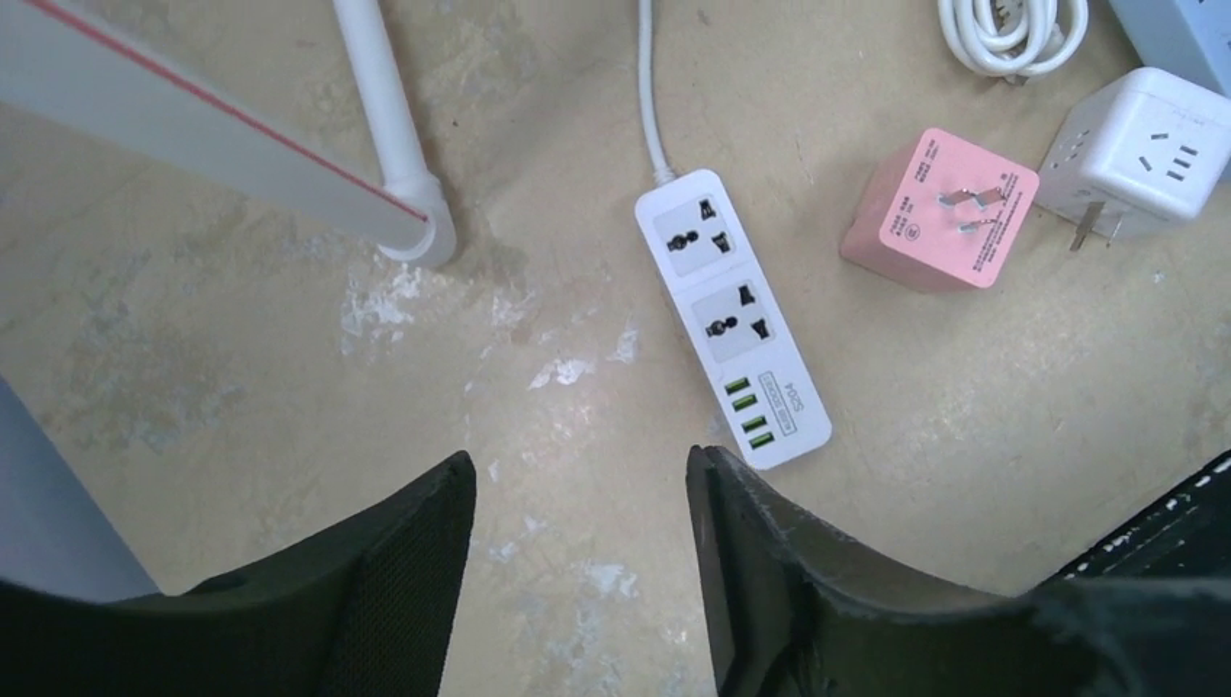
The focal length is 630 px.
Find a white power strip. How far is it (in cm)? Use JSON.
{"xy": [698, 243], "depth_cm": 32.7}
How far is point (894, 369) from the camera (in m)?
0.350
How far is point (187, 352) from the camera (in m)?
0.380
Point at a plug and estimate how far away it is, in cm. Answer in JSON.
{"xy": [947, 195], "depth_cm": 28.7}
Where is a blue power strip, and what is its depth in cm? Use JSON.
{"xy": [1178, 29], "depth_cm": 30.1}
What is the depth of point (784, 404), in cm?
32.4
